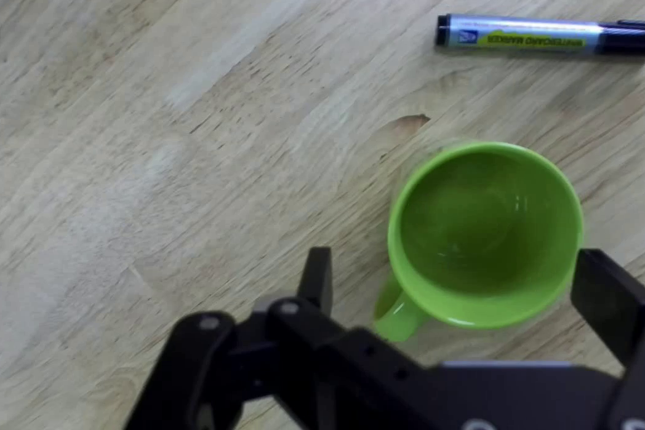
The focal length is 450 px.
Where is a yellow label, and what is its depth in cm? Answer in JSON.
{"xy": [532, 41], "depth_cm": 25.6}
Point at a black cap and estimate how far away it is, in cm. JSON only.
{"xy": [633, 37], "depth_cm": 25.0}
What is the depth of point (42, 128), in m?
0.298
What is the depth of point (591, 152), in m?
0.280
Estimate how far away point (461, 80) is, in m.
0.276
